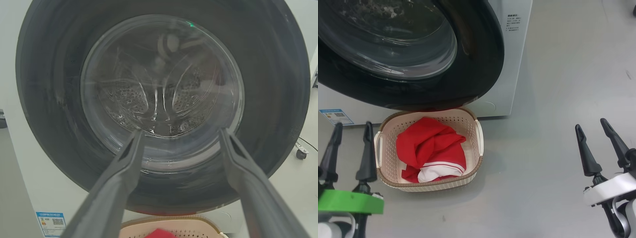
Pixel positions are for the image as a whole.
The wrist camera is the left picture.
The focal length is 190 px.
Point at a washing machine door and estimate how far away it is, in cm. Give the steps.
Pixel: (45, 80)
Edges: (18, 89), (309, 89)
Span in the image = 309 - 18 = 291 px
True span ≈ 45.0 cm
Depth = focal length × true span / span in the image = 190 × 45.0 / 291 = 29.4 cm
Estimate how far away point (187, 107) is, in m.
0.407
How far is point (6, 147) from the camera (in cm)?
80.9
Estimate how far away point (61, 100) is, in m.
0.327
